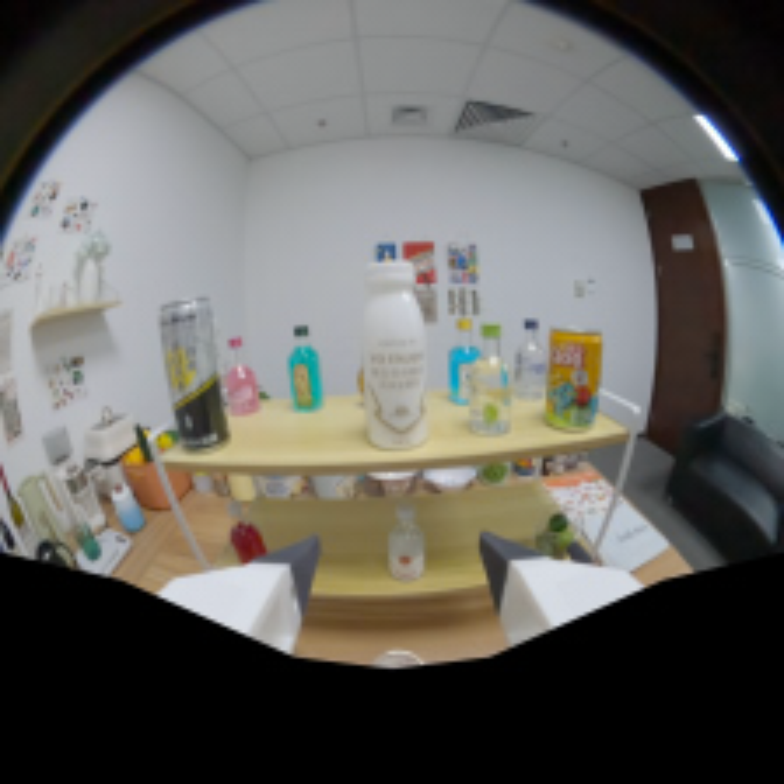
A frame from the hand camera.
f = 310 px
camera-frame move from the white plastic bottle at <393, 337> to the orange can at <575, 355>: 16 cm to the right, 1 cm down and 1 cm forward
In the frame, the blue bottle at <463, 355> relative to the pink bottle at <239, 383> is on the right.
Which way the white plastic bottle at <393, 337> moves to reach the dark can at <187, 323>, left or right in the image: left.
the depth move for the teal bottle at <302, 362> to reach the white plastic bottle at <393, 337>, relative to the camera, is closer
